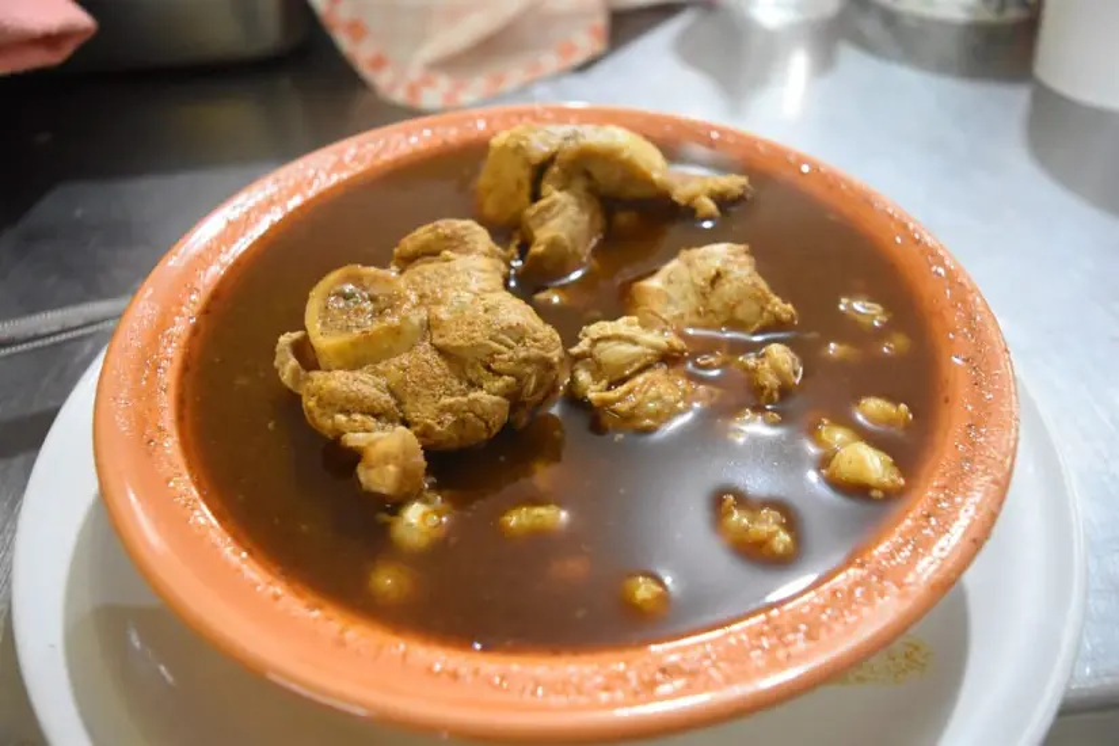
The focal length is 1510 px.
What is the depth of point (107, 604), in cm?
33.2
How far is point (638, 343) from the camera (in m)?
0.34
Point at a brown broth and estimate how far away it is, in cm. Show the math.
Pixel: (562, 442)
Edges: (187, 442), (931, 421)
Size in pixels = √((931 − 187)² + (442 − 421)²) = 744 px
True size ≈ 16.0 cm
Distance from the camera = focal length × true size ÷ size in pixels = 1510 × 16.0 ÷ 744 = 32.5 cm
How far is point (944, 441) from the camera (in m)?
0.33
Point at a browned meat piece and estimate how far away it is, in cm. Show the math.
Pixel: (419, 361)
Edges: (305, 415), (525, 304)
Size in pixels = √((525 − 305)² + (415 − 304)²) = 246 px
True size ≈ 5.4 cm
Distance from the camera = focal length × true size ÷ size in pixels = 1510 × 5.4 ÷ 246 = 33.1 cm
